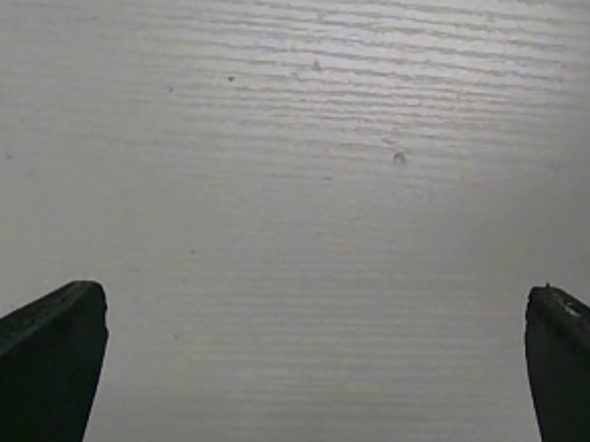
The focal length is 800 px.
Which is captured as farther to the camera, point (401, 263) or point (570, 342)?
point (401, 263)

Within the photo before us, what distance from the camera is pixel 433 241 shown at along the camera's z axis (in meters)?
0.27

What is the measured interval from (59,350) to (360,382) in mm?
155

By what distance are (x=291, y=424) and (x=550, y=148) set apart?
0.425 ft

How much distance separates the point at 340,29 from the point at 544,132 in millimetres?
79

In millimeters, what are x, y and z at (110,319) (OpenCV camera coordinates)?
(-62, 33, 271)

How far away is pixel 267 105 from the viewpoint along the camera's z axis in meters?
0.27

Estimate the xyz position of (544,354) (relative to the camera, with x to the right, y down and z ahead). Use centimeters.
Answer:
(4.3, 2.3, 13.4)

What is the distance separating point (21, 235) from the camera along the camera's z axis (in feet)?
0.89

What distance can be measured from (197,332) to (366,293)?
5.9 cm

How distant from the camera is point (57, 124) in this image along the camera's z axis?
10.77 inches

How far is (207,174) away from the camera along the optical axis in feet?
0.89

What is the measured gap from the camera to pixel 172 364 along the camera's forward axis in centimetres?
27.0

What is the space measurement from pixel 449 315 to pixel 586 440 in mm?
158

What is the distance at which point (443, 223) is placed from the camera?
270 millimetres

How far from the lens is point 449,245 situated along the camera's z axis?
0.884 feet

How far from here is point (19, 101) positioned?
0.27m

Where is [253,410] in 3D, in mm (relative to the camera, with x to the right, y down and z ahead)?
(-14, 64, 269)

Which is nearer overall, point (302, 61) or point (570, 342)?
point (570, 342)

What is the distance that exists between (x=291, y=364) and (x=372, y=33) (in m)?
0.12
